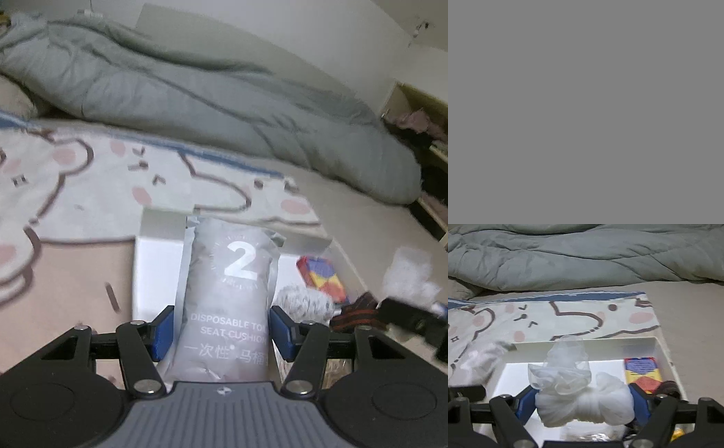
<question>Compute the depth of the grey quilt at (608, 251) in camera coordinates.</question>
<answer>28.6 in from the camera.</answer>
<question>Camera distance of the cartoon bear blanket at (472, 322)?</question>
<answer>21.7 in, roughly.</answer>
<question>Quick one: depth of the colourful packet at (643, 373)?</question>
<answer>13.2 in.</answer>
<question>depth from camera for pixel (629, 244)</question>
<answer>Looks like 28.4 in.</answer>
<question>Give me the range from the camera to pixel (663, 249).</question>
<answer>Maybe 27.7 in.</answer>
